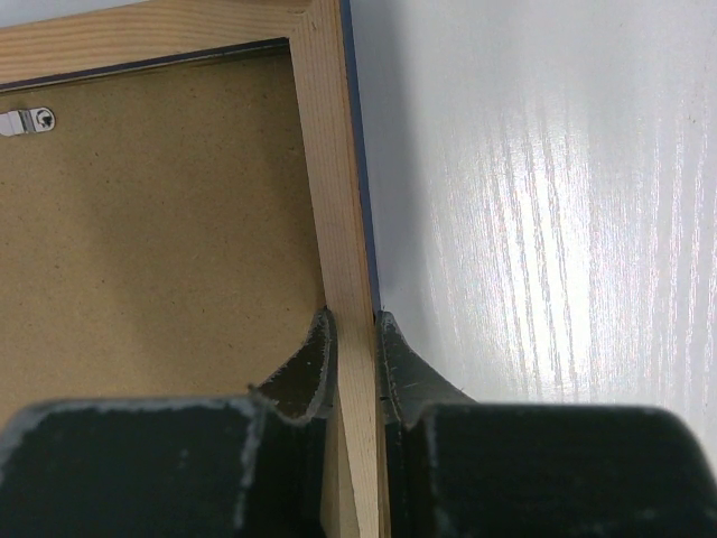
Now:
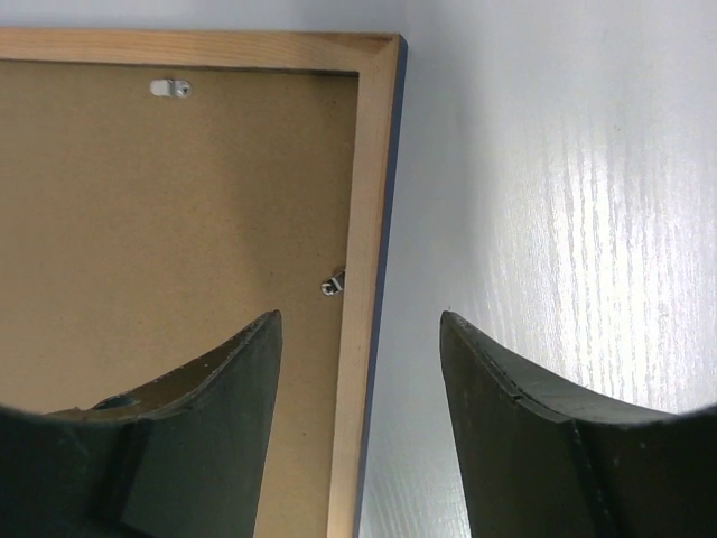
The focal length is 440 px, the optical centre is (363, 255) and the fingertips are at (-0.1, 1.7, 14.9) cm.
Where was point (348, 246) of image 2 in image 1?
[326, 292]
